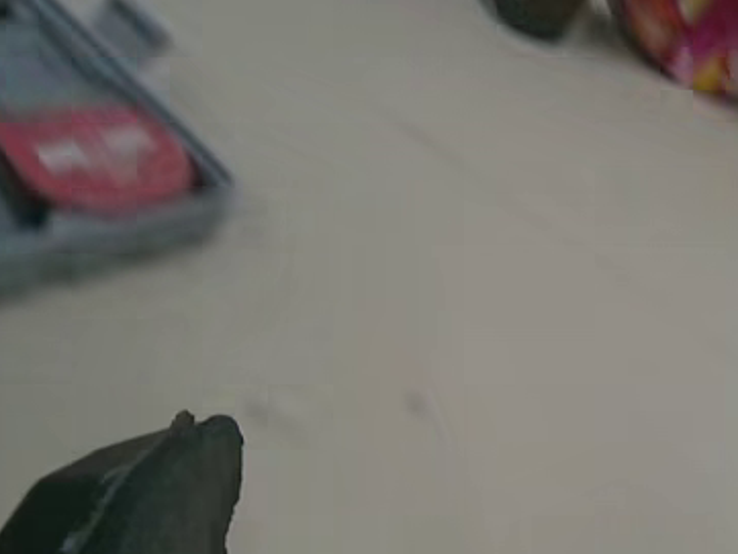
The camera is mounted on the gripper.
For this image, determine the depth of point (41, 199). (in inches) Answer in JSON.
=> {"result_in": 11.0}
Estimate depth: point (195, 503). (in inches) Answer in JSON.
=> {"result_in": 3.4}
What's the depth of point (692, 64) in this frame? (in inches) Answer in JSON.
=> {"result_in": 23.4}
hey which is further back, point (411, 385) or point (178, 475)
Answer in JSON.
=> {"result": "point (411, 385)"}
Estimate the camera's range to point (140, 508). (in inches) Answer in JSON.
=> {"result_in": 2.8}
